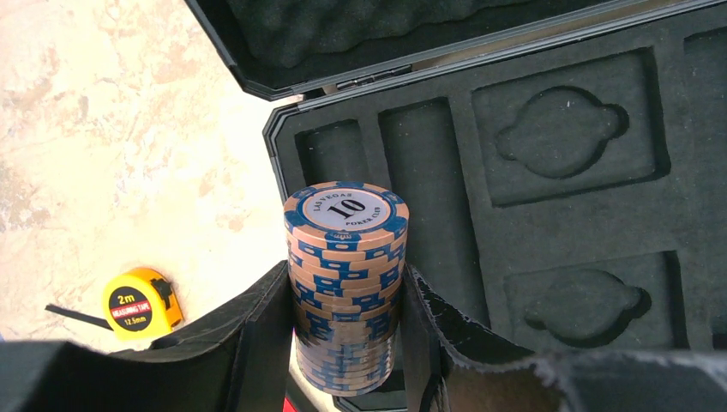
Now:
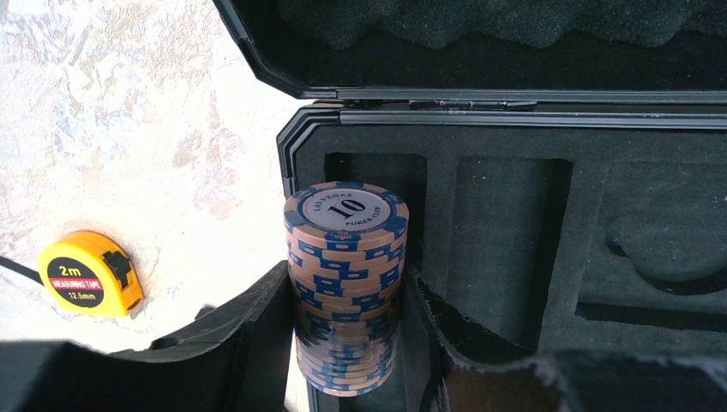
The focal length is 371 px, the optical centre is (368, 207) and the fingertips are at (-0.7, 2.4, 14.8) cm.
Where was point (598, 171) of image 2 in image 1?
[464, 98]
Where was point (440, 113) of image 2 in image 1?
[357, 88]
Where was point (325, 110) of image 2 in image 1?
[288, 105]
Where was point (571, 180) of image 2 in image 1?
[450, 109]
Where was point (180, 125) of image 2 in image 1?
[202, 164]
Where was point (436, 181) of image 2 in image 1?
[367, 133]
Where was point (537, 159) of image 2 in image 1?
[425, 101]
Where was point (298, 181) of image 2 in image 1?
[281, 158]
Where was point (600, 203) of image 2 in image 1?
[475, 120]
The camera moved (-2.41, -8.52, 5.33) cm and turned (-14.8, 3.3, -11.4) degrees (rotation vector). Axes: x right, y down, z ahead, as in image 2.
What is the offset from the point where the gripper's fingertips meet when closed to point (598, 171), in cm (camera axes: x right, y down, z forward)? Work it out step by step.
In image 1: (464, 98)
Lens distortion: small
Corrected for the turn = (464, 98) rotated by (14.8, -3.3, 11.4) degrees = (482, 8)
Parallax in y = 8 - 171 = -163 px
Pixels from centre = 8 - 207 = -199 px
Depth = (focal length × move down - pixels from centre × move ahead) / parallax = (371 × (-8.52) - (-199) × 5.33) / (-163) = (-3160.92 - (-1060.67)) / (-163) = -2100.25 / (-163) = 12.9 cm
Right of the camera = (x - centre x) × depth / focal length = (598 - 368) × 12.9 / 371 = 8.0 cm
Down from the camera = (y - centre y) × depth / focal length = (171 - 207) × 12.9 / 371 = -1.3 cm
From the fingertips = (right, down, depth) - fingertips = (8.0, -1.3, 12.9) - (-0.7, 2.4, 14.8) = (8.7, -3.7, -1.9) cm
Between the fingers? no
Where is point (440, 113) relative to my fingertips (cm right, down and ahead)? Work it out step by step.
In image 1: (357, 88)
Lens distortion: small
Corrected for the turn = (357, 88) rotated by (14.8, -3.3, 11.4) degrees = (370, -32)
Parallax in y = -32 - 113 = -145 px
Pixels from centre = -32 - 207 = -239 px
Depth = (focal length × move down - pixels from centre × move ahead) / parallax = (371 × (-8.52) - (-239) × 5.33) / (-145) = (-3160.92 - (-1273.87)) / (-145) = -1887.05 / (-145) = 13.0 cm
Right of the camera = (x - centre x) × depth / focal length = (440 - 368) × 13.0 / 371 = 2.5 cm
Down from the camera = (y - centre y) × depth / focal length = (113 - 207) × 13.0 / 371 = -3.3 cm
From the fingertips = (right, down, depth) - fingertips = (2.5, -3.3, 13.0) - (-0.7, 2.4, 14.8) = (3.2, -5.7, -1.8) cm
Between the fingers? no
